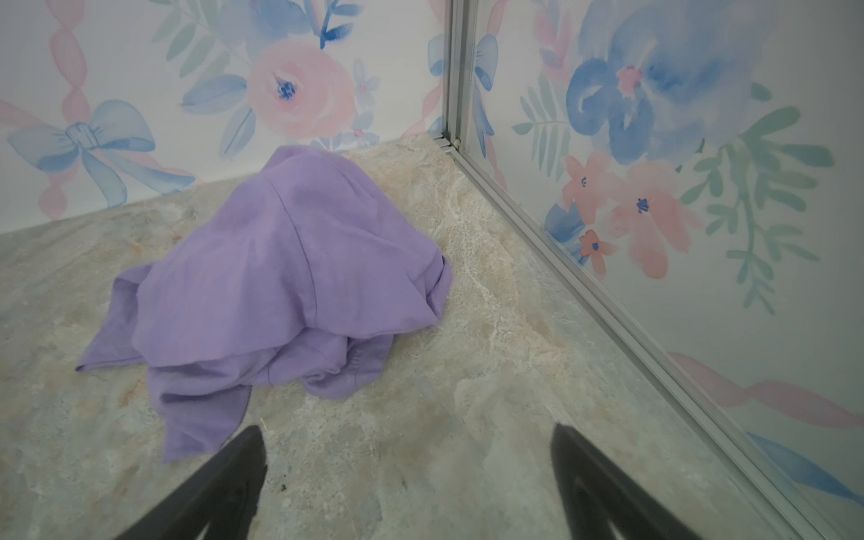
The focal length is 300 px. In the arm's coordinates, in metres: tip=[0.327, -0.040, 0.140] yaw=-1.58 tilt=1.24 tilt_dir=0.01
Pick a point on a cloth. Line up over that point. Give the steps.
Cloth: pixel (289, 262)
Where the gripper would land: (418, 511)
Offset right in the picture ≈ -0.082 m
Offset up in the picture ≈ 0.119 m
Picture right, in the arm's axes = (cos(yaw), sin(yaw)) = (cos(-1.58), sin(-1.58)) = (-0.009, -1.000)
Picture up, in the arm's axes = (-sin(yaw), cos(yaw)) = (1.000, -0.009)
Move = offset right × picture right + offset up × picture up = -0.082 × (-0.009, -1.000) + 0.119 × (1.000, -0.009) = (0.120, 0.081) m
Goal = tip + move = (0.327, -0.040) + (0.120, 0.081) = (0.447, 0.041) m
Distance to move = √(0.120² + 0.081²) = 0.145 m
Lined up already (within 0.02 m)? 0.145 ≥ 0.02, so no
